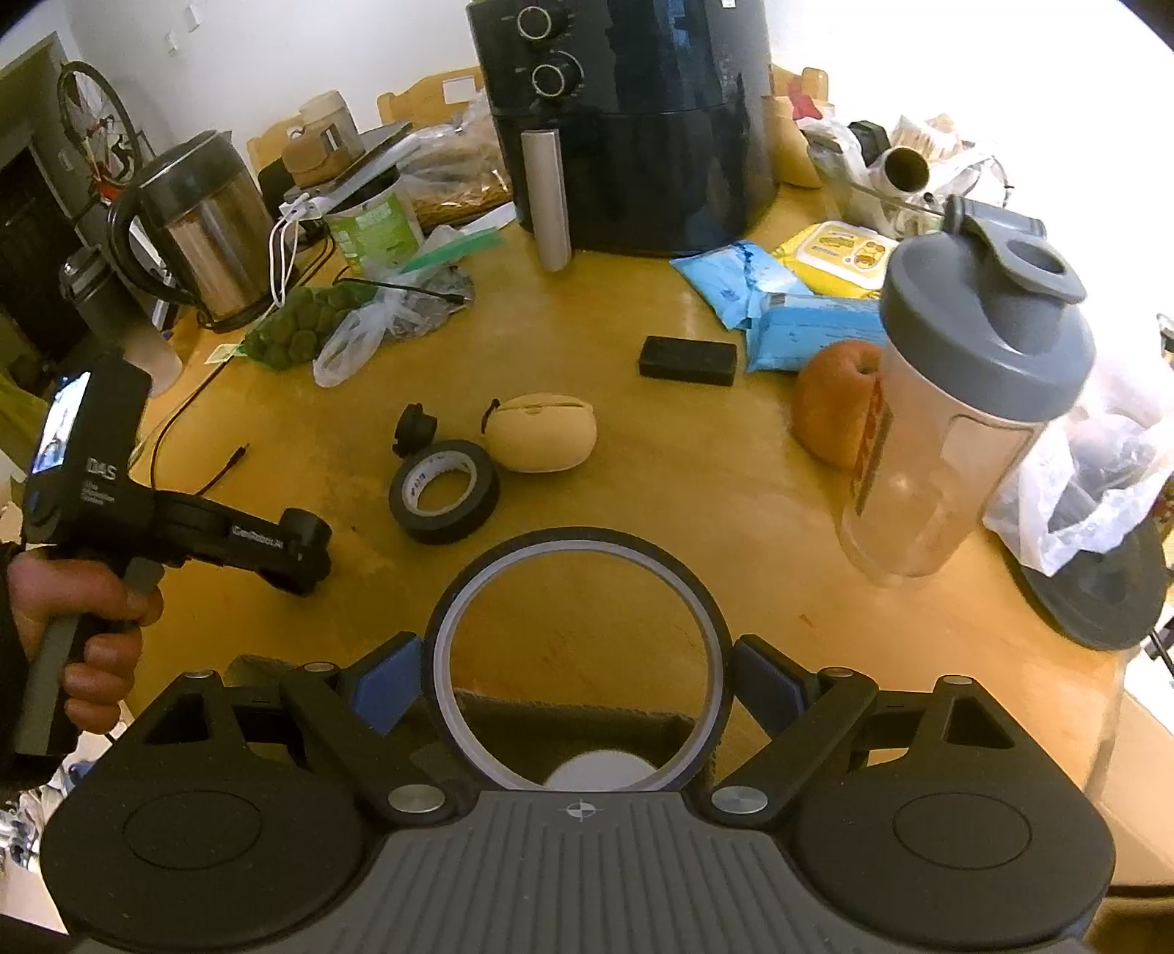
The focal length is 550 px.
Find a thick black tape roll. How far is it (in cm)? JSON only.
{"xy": [446, 525], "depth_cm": 32.9}
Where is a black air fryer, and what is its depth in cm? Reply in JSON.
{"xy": [629, 111], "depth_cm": 35.9}
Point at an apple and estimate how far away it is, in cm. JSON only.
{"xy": [833, 389], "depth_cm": 28.4}
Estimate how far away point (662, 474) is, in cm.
34.2
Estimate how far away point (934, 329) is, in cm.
14.4
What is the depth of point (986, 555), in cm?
26.5
